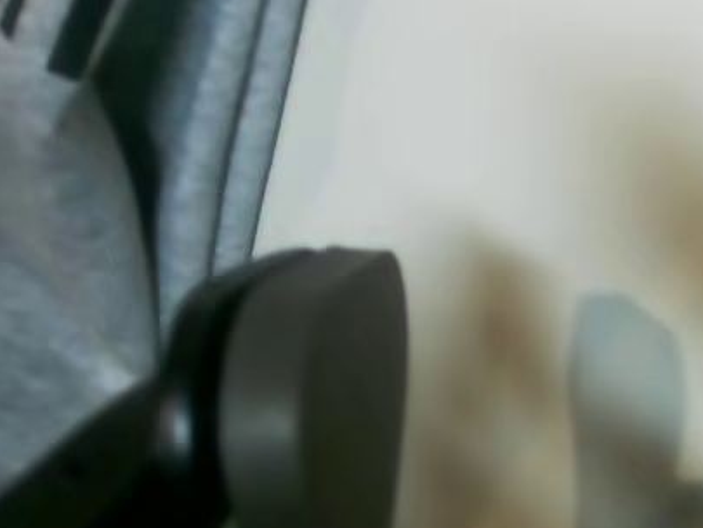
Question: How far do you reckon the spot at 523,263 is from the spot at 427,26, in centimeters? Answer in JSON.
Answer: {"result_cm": 5}

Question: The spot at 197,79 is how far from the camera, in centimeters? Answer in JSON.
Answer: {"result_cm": 22}

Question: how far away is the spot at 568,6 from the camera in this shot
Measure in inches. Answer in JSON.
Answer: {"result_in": 7}

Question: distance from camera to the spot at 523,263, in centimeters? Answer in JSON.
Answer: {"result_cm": 19}

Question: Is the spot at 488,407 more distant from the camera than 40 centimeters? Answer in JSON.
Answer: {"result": false}

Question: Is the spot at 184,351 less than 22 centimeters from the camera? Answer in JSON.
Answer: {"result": true}

